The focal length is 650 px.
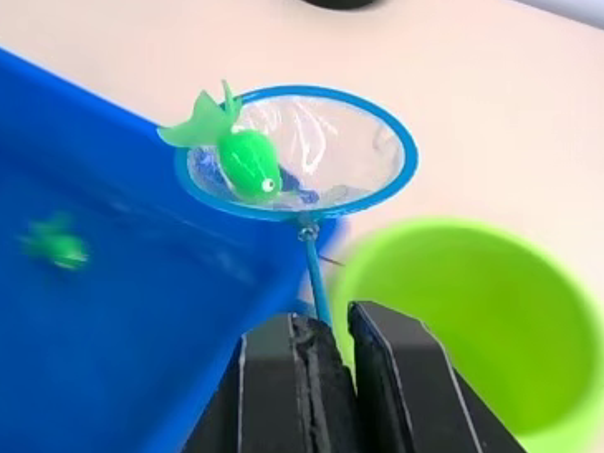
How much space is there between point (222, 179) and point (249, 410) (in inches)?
5.46

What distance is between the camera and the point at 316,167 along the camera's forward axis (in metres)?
0.218

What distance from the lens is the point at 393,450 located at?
0.063 metres

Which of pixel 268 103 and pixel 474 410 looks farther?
pixel 268 103

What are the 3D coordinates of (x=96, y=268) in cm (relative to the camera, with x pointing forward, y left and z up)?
(33.6, 10.7, -2.2)

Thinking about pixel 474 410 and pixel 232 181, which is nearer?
pixel 474 410

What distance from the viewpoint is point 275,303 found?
285mm

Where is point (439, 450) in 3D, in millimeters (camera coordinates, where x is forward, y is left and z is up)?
(61, -13, -22)

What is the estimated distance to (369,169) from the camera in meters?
0.213

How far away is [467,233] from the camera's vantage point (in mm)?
287

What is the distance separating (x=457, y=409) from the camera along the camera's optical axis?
66 mm

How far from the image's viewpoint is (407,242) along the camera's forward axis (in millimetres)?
280

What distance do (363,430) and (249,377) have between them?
0.014 metres

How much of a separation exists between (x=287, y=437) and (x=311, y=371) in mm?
14

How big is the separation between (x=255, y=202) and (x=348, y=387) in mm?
125

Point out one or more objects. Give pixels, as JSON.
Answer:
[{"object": "small blue-rimmed net", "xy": [293, 151]}]

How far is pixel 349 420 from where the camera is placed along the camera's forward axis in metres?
0.069
